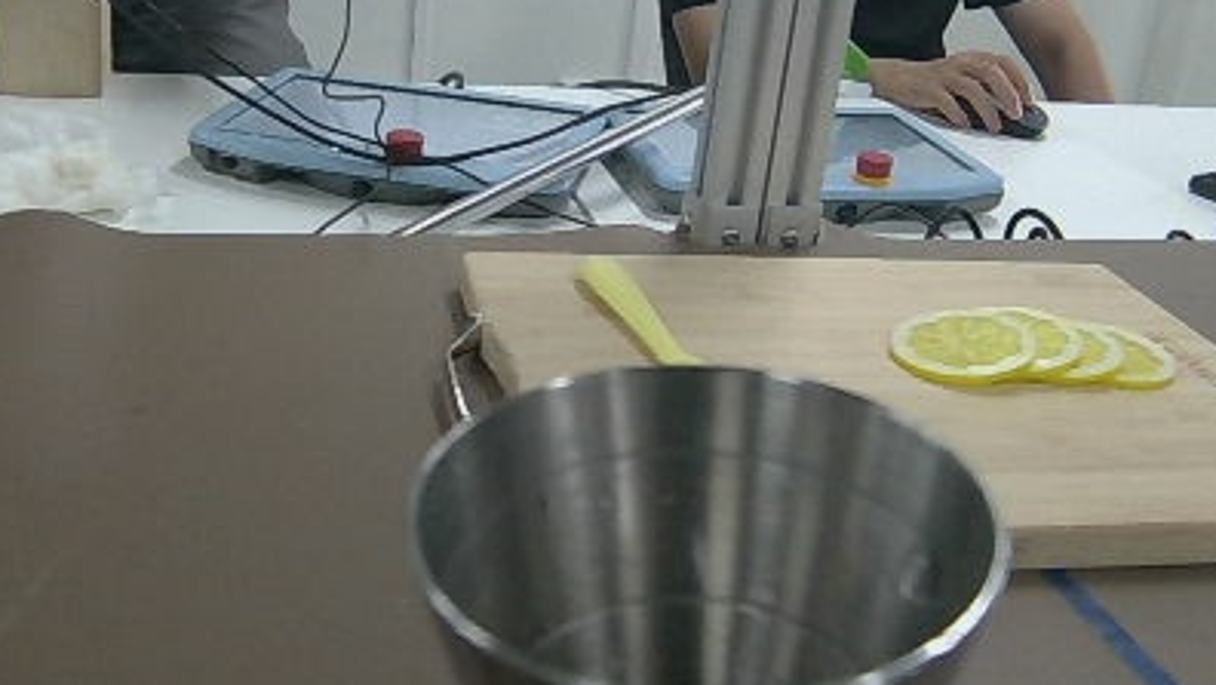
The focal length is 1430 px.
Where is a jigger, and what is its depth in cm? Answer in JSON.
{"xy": [713, 582], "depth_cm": 18.0}
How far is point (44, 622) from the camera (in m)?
0.403
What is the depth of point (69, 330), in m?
0.576
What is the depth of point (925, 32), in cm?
184.0
